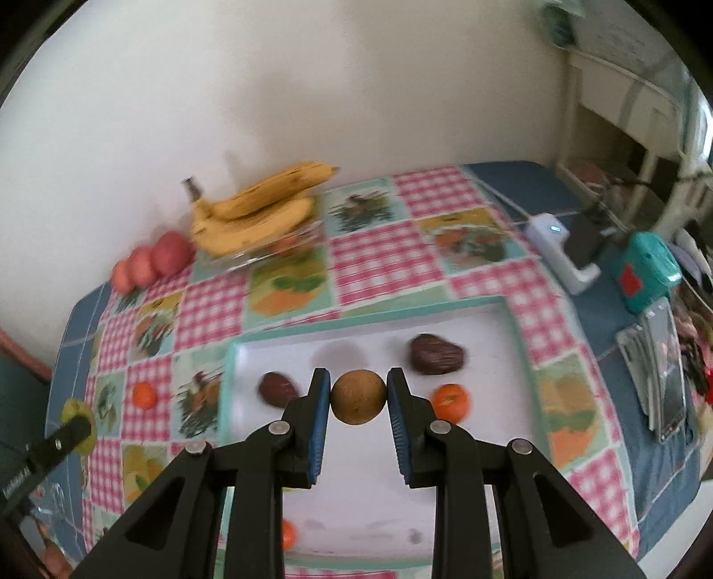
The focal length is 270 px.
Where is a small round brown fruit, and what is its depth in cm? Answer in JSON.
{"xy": [358, 397], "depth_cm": 10.8}
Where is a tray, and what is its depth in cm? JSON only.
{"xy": [356, 339], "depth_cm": 27.8}
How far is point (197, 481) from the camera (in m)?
0.050
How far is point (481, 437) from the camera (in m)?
0.203
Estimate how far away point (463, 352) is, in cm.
23.1
